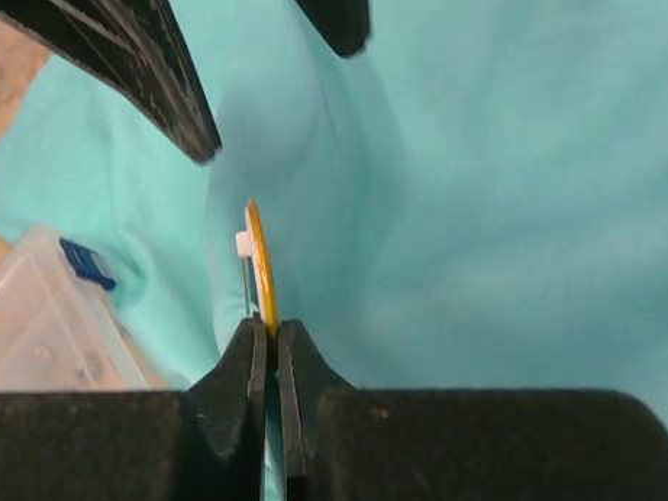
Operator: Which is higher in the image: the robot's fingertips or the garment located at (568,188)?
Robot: The garment located at (568,188)
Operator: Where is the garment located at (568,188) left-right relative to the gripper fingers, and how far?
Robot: 3.9 in to the right
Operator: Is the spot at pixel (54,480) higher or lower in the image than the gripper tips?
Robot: Lower
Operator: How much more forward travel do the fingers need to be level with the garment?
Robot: Around 2.7 in
